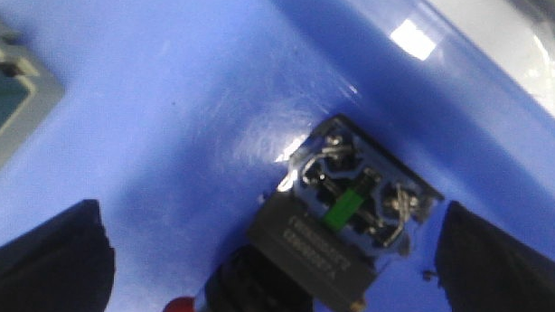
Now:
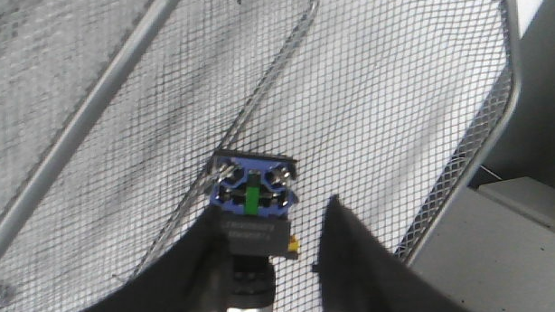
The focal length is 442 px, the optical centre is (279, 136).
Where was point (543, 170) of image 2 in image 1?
out of view
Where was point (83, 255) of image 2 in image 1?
out of view
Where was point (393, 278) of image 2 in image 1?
on the gripper
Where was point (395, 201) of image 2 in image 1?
out of view
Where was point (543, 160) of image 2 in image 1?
out of view
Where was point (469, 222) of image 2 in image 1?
out of view
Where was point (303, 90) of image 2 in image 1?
out of view
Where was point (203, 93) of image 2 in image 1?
out of view
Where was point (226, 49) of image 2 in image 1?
out of view
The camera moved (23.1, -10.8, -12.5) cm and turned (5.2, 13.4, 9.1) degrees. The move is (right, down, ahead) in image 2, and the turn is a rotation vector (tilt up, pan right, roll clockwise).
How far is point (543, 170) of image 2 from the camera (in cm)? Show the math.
In image 1: out of view, so can't triangulate
Estimated depth ≈ 98.6 cm
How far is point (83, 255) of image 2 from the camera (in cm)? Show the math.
In image 1: out of view, so can't triangulate
Estimated depth ≈ 27.1 cm
